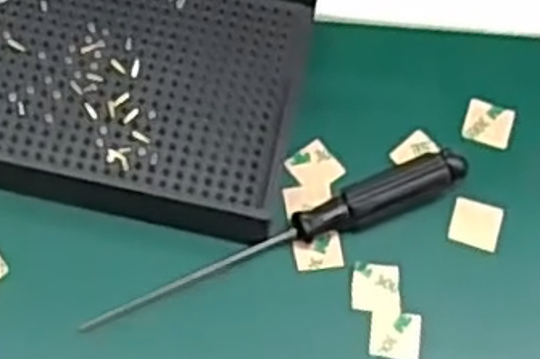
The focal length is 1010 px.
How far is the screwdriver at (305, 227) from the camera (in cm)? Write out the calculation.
Opposite edges: (83, 324), (469, 168)
True size across the line of sight ≈ 13.3 cm
Size in pixels = √((469 - 83)² + (324 - 168)²) = 416 px
Depth = focal length × true size / size in pixels = 1010 × 13.3 / 416 = 32.3 cm
